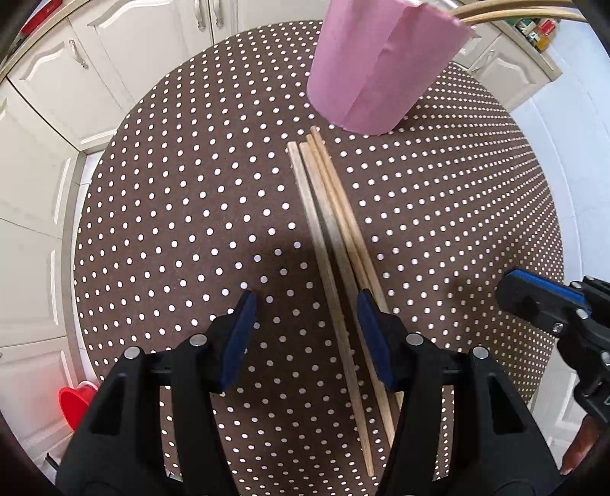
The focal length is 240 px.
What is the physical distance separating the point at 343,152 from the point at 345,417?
0.573 feet

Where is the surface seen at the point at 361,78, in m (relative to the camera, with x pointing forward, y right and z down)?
(0.106, 0.030, -0.086)

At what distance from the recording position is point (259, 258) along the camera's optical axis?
0.127 m

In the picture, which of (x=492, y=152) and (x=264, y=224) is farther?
(x=492, y=152)

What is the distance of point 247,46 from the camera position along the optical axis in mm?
159

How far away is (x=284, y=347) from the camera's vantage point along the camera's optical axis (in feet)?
0.395

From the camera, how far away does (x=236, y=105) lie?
0.145 m

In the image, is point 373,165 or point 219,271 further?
point 373,165

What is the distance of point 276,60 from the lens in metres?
0.159

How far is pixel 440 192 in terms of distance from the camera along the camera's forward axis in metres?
0.157

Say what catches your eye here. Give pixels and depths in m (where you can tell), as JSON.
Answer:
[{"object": "round brown polka-dot table", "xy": [172, 198], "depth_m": 0.126}, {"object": "red container", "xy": [76, 401]}, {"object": "pink cup", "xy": [378, 65], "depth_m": 0.093}]

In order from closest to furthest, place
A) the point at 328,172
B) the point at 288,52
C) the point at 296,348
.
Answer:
the point at 296,348 < the point at 328,172 < the point at 288,52

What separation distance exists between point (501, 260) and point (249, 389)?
0.224 metres

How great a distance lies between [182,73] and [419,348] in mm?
243

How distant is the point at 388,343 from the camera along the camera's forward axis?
74 millimetres

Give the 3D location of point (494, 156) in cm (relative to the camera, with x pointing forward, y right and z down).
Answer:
(18.1, 20.0, -8.4)

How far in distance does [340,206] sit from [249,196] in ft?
0.177

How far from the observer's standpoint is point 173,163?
0.427ft
